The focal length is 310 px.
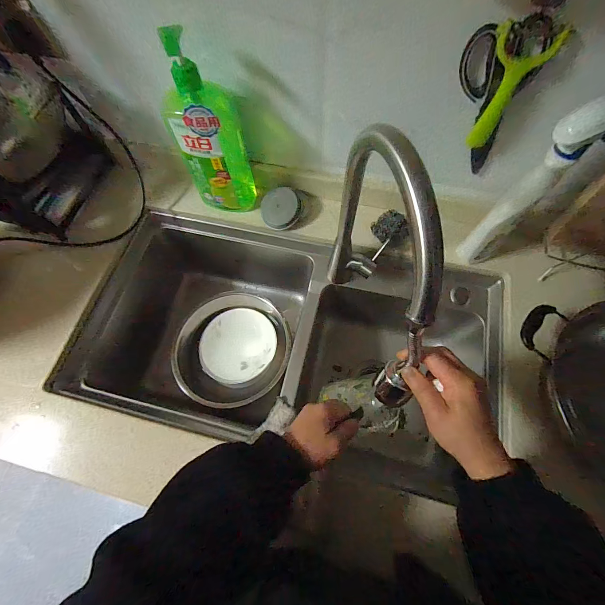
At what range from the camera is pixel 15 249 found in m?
0.588

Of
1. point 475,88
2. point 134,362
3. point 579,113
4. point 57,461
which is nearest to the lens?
point 579,113

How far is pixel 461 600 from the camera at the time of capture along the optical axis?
34.9 cm

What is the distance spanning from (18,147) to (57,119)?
85 mm

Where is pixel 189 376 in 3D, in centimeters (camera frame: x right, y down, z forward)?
(-23.9, 15.8, 64.7)

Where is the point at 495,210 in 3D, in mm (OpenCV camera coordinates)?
(290, -138, 457)

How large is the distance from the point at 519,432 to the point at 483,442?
22.1 centimetres

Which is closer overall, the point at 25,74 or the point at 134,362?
the point at 25,74

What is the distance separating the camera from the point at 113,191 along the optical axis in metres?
0.618

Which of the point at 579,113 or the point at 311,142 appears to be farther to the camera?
the point at 311,142

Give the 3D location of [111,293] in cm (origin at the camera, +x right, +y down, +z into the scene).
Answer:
(-36.5, -1.7, 58.4)

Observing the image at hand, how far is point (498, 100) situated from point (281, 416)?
530 millimetres

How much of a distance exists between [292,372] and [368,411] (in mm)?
162

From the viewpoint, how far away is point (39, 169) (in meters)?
0.523

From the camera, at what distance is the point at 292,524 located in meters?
0.393

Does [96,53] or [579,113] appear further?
[96,53]

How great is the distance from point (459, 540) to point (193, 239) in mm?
694

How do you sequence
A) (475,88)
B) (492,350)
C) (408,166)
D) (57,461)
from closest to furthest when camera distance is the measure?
(408,166), (475,88), (57,461), (492,350)

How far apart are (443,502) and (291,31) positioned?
0.648 meters

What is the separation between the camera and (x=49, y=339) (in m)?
0.628

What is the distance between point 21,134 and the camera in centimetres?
48.2

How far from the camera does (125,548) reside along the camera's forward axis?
278 millimetres

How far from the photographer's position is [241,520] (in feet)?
1.218
